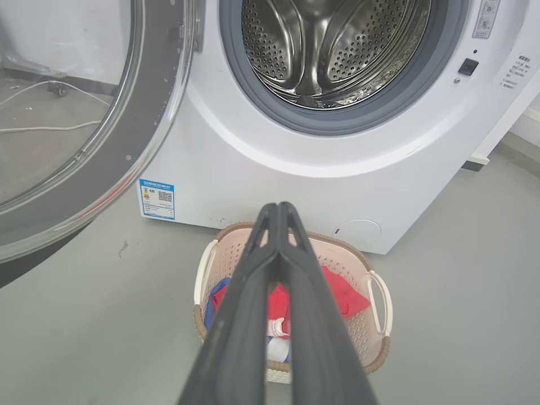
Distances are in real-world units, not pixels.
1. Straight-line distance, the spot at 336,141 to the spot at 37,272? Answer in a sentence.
Going straight from the spot at 336,141 to the spot at 37,272 covers 62.2 centimetres.
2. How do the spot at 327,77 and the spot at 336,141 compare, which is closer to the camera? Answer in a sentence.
Between the spot at 336,141 and the spot at 327,77, the nearer to the camera turns out to be the spot at 336,141.
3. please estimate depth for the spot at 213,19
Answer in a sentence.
The spot at 213,19 lies at roughly 38.0 centimetres from the camera.
